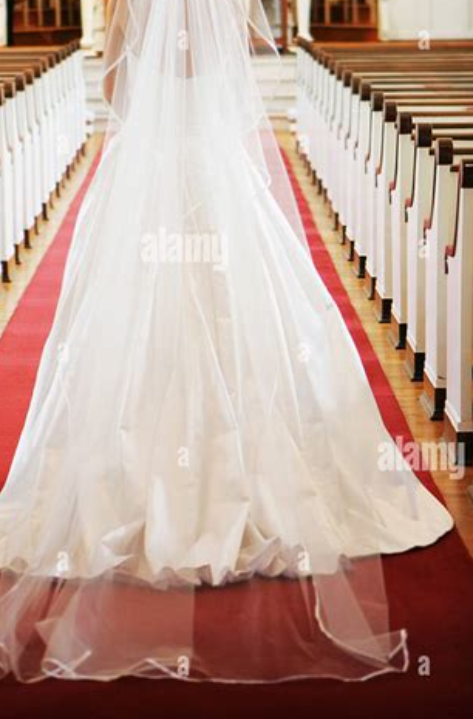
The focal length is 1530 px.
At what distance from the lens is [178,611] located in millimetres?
3531

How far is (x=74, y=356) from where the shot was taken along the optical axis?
160 inches

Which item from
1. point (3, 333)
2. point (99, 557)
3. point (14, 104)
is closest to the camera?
point (99, 557)

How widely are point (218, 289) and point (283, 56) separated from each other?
458 inches

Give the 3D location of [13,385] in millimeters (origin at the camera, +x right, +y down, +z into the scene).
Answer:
(-839, 99, 5747)

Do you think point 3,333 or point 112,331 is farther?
point 3,333

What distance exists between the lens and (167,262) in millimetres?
4078

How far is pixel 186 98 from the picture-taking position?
4168mm

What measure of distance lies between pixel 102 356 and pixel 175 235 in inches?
15.5

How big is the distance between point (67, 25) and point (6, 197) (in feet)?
32.0

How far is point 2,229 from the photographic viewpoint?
7633 millimetres

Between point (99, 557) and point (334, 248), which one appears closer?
point (99, 557)

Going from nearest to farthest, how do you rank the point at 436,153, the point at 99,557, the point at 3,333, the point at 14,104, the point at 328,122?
the point at 99,557 → the point at 436,153 → the point at 3,333 → the point at 14,104 → the point at 328,122

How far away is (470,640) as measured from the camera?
3485 millimetres

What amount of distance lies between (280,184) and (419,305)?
167 centimetres

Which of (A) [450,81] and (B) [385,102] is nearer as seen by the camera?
(B) [385,102]

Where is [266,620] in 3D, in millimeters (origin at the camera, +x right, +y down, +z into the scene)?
(67, 589, 3495)

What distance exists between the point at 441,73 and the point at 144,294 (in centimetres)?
570

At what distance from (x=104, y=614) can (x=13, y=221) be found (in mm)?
4907

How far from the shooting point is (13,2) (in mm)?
15525

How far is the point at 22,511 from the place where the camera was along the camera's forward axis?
396 centimetres

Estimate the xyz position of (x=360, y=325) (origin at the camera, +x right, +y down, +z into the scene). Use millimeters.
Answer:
(542, -149, 6703)

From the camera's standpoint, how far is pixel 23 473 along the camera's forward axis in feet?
13.5
